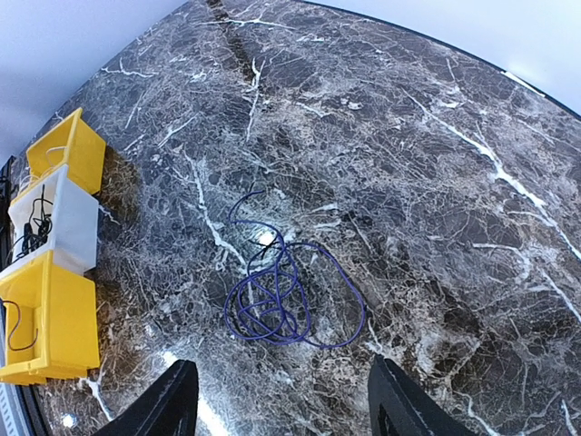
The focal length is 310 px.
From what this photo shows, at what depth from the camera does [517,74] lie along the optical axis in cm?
29.4

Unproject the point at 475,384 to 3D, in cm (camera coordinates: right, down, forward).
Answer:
(14.2, 12.2, 17.6)

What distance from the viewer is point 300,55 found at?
0.392 meters

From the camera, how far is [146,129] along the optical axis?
0.420m

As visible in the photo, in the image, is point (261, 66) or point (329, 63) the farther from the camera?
point (261, 66)

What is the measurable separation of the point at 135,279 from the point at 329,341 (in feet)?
0.687

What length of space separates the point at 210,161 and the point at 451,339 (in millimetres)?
300

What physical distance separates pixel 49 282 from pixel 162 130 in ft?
0.841

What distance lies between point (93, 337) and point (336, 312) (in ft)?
0.842

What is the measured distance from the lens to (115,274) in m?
0.315

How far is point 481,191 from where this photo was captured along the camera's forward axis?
0.238 m

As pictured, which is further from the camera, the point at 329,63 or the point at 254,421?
the point at 329,63

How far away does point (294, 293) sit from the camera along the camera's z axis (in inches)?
9.84

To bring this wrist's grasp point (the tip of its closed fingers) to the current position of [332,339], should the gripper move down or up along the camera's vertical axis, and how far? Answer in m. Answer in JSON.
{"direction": "down", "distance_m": 0.040}

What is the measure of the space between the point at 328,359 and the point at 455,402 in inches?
4.11

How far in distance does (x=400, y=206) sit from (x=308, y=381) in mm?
163

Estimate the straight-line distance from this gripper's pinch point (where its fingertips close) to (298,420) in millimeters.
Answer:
149

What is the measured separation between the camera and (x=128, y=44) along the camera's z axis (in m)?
0.675

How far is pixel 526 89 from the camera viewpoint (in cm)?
26.7

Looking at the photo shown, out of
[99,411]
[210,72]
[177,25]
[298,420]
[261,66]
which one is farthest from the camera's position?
[177,25]

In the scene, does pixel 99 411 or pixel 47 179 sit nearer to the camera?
pixel 99 411

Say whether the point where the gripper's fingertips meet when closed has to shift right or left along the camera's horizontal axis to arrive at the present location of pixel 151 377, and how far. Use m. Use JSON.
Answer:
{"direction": "left", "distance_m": 0.123}

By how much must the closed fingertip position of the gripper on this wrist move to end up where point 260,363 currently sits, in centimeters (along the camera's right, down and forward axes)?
(-1.8, 6.4, 13.7)

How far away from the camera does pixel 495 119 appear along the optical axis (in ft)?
0.864

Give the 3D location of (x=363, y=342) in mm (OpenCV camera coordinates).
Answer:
(61, 93, 216)

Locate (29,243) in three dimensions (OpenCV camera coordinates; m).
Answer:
(-0.342, 0.034, 0.325)

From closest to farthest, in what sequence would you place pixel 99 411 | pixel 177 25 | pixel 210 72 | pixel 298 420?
pixel 298 420, pixel 99 411, pixel 210 72, pixel 177 25
